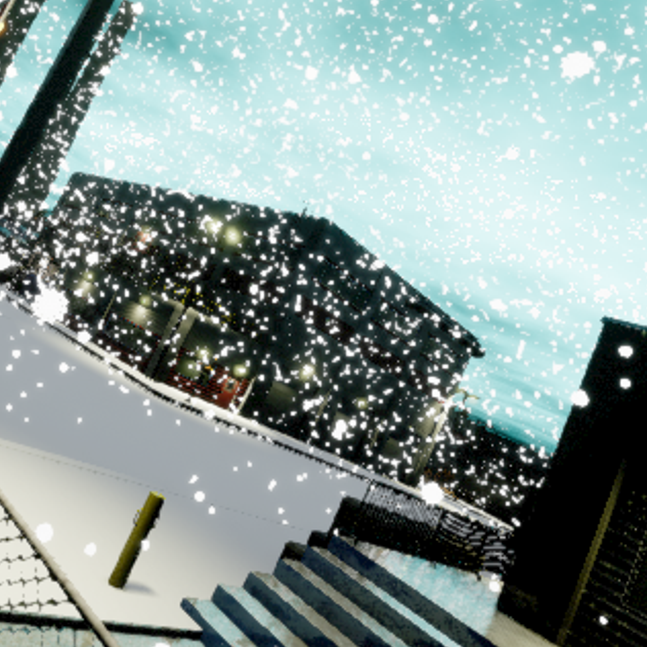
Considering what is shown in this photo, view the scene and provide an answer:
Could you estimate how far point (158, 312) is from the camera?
134 feet

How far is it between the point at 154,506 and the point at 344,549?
11.4ft

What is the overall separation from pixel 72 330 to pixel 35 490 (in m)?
39.0

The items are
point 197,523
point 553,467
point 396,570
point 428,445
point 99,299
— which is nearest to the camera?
point 396,570

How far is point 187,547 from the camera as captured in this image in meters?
11.1

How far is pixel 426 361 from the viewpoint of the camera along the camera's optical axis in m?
60.6

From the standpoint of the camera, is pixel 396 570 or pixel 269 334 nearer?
pixel 396 570

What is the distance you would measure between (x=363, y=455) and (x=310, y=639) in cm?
4899

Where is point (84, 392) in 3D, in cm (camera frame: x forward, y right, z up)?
(2306, -874, -248)

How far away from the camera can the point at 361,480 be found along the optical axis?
46.9 metres

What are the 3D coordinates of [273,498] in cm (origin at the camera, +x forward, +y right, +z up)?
(2180, -181, -549)

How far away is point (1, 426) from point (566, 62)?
1262cm

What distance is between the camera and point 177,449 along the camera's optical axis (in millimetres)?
21391

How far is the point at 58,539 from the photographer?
844 centimetres

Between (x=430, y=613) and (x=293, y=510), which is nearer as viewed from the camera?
(x=430, y=613)

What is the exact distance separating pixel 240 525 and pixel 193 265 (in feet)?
135

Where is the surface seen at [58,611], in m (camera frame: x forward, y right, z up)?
(6.72, -2.75, -2.92)

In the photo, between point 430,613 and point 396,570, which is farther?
point 396,570

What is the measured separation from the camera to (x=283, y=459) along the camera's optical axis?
1368 inches

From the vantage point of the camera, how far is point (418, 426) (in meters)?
62.2

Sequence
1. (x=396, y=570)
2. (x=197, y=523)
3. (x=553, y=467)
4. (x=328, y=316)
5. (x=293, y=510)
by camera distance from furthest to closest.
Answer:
(x=328, y=316)
(x=293, y=510)
(x=197, y=523)
(x=553, y=467)
(x=396, y=570)

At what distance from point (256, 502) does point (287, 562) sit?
10091 millimetres

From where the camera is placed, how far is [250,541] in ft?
45.1
